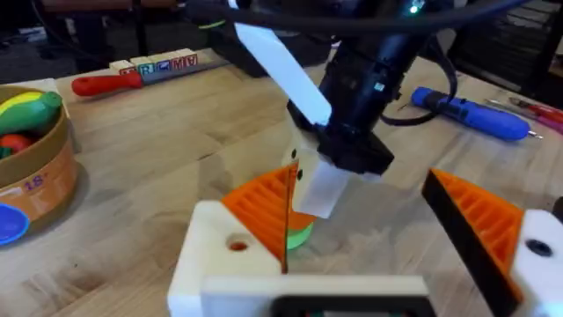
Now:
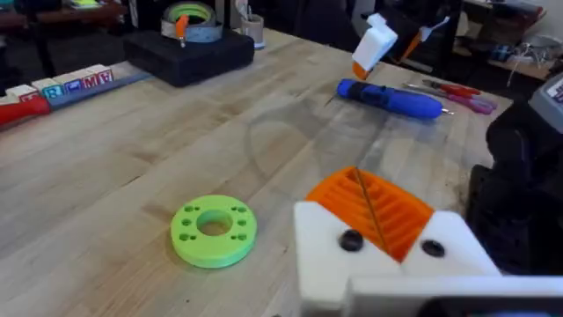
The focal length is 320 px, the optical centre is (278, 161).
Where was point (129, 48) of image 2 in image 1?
[214, 37]
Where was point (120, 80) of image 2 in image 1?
[203, 65]
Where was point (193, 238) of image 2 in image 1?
hidden
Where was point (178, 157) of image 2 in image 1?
[246, 142]
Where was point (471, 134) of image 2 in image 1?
[560, 162]
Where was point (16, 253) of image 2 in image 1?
[104, 203]
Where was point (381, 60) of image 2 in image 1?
[463, 71]
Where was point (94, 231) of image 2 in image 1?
[167, 196]
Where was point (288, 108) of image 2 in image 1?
hidden
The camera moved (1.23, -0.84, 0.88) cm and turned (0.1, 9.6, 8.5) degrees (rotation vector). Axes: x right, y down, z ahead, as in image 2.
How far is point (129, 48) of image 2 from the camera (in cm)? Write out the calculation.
Match in image 1: (214, 37)
Lens distortion: small
Corrected for the turn = (214, 37) rotated by (-0.1, -9.6, -8.5) degrees = (137, 46)
Disparity in x = 137 − 129 = 8 px, too small to triangulate
Estimated depth ≈ 64.7 cm
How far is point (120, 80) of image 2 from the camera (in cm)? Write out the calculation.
Match in image 1: (203, 65)
Lens distortion: small
Corrected for the turn = (203, 65) rotated by (-0.1, -9.6, -8.5) degrees = (129, 77)
Disparity in x = 129 − 120 = 9 px, too small to triangulate
Estimated depth ≈ 60.6 cm
